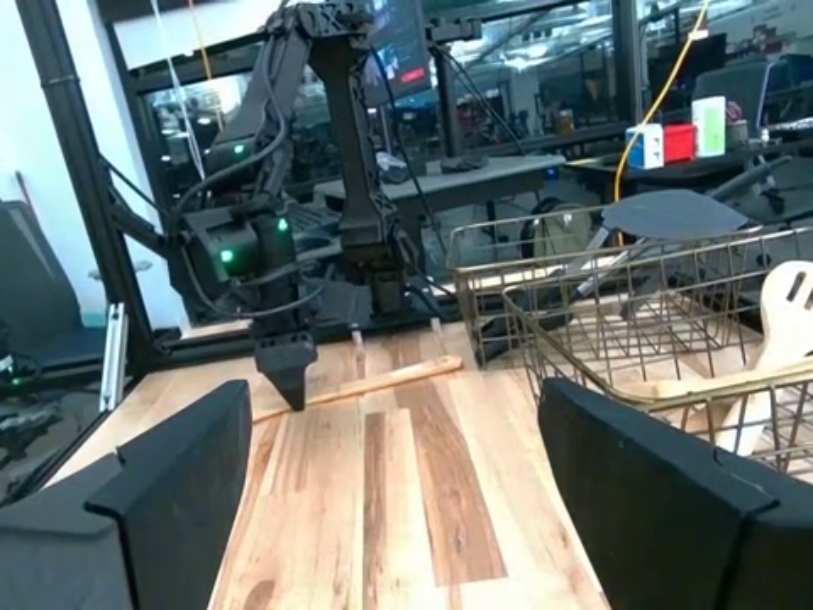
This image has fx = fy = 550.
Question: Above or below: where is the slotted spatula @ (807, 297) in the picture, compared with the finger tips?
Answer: The slotted spatula @ (807, 297) appears above the finger tips in the picture.

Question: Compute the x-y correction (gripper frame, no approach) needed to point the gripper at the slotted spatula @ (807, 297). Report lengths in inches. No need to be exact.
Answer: Move 13 inches to the right and 3 inches down.

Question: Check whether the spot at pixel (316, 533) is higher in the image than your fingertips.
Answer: No.

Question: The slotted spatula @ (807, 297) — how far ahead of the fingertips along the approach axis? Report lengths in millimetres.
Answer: Looks like 290 millimetres.

